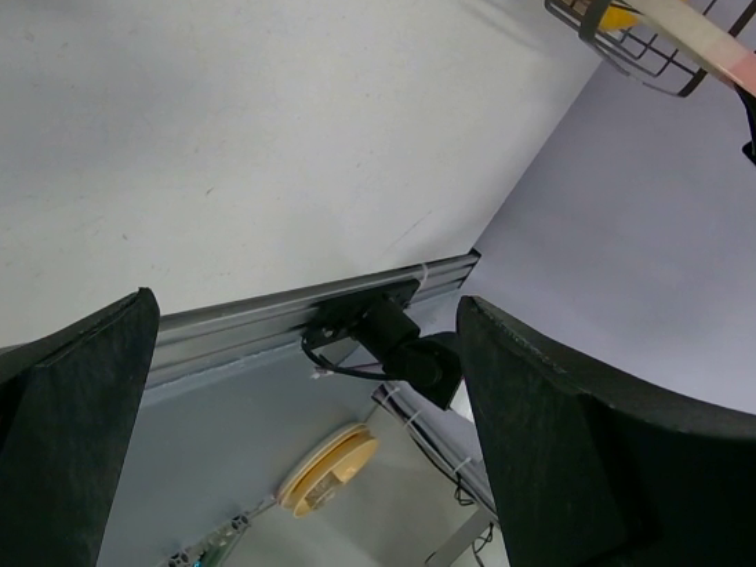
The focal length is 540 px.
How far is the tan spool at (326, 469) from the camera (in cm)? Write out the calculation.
Physical size ≈ 19.1 cm
Edges: (288, 508), (367, 429)
Size in pixels = √((367 − 288)² + (508 − 429)²) = 112 px
Depth = focal length × physical size / size in pixels = 540 × 19.1 / 112 = 92.1 cm
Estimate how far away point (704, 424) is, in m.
0.062
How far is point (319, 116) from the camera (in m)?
0.373
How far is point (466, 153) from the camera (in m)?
0.581
